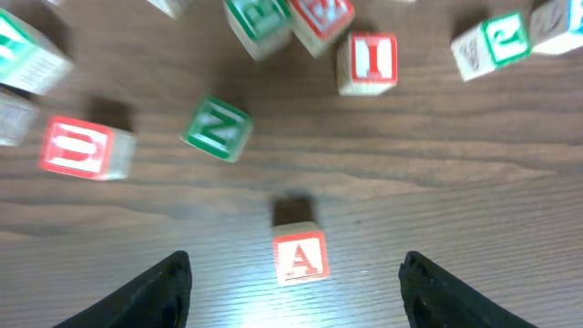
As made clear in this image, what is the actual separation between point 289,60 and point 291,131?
0.161 feet

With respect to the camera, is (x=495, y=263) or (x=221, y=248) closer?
(x=221, y=248)

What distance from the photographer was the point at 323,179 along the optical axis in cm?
20.7

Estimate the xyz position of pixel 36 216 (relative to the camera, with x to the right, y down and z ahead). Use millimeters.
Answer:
(-163, 33, 185)

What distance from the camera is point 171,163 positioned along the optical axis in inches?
7.68

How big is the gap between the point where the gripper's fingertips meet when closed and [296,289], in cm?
12.2

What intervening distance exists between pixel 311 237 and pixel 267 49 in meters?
0.12

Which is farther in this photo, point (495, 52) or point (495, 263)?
point (495, 263)

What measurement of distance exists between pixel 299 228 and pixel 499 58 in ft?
0.56

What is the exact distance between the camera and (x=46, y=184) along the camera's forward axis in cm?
18.6

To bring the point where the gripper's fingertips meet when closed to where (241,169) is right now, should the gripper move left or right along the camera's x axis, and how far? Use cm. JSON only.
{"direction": "left", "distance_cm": 3.4}

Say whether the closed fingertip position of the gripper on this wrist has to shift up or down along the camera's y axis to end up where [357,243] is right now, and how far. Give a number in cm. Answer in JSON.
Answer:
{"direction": "down", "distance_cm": 2.3}

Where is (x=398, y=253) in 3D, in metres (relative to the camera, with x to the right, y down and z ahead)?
(0.076, 0.065, 0.213)

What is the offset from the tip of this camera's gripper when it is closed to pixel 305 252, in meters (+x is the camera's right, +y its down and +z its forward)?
(0.008, 0.019, 0.080)

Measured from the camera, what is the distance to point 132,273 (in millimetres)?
192

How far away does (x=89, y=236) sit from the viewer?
18.9cm

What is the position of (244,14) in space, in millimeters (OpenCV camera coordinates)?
(-28, -87, 170)

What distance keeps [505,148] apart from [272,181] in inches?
6.99

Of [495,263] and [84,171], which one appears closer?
[84,171]

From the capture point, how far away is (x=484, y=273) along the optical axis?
0.22m

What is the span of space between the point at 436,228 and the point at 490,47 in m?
0.13

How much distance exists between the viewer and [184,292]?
93mm

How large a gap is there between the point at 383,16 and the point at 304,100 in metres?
0.08

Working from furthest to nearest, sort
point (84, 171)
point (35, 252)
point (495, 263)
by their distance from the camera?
point (495, 263), point (35, 252), point (84, 171)

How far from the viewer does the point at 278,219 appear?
0.667 ft

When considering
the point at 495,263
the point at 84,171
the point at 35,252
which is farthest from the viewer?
the point at 495,263

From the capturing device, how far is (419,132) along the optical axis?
0.21 meters
